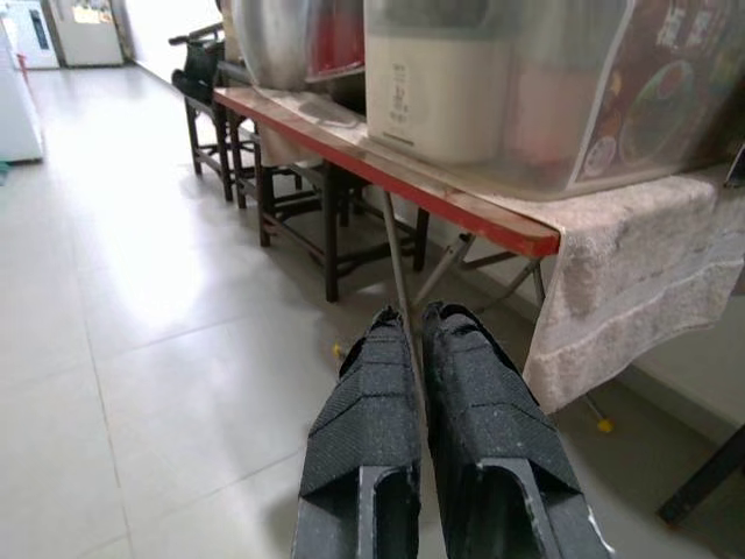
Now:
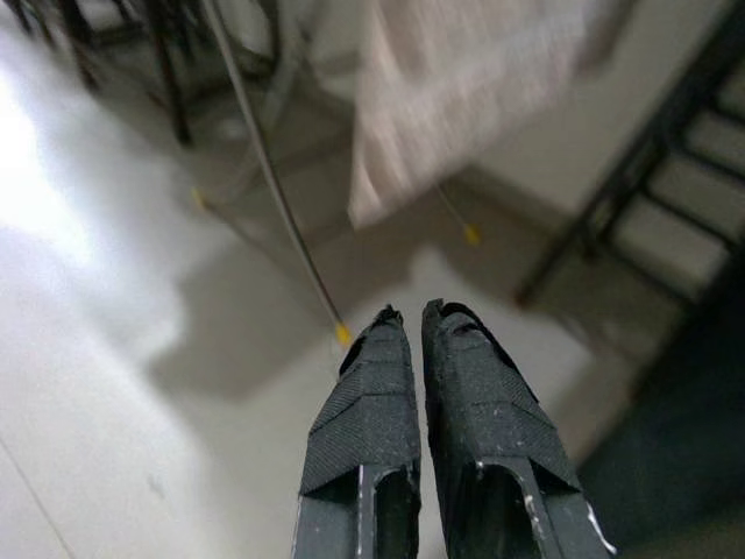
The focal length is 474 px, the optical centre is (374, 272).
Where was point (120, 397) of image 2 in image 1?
[236, 538]
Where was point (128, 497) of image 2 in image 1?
out of view
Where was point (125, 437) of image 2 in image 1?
out of view
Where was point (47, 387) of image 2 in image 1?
[178, 512]
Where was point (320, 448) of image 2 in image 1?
on the gripper
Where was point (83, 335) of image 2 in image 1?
[217, 466]
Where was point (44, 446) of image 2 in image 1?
out of view
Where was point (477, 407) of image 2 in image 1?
on the gripper
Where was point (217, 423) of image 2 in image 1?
out of view
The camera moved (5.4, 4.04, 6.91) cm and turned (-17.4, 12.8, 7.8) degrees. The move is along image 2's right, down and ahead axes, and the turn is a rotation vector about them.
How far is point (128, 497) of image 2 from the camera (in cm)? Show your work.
In image 1: out of view, so can't triangulate
Depth by eye ≈ 77.1 cm
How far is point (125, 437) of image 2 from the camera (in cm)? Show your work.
In image 1: out of view, so can't triangulate
Depth by eye ≈ 83.1 cm
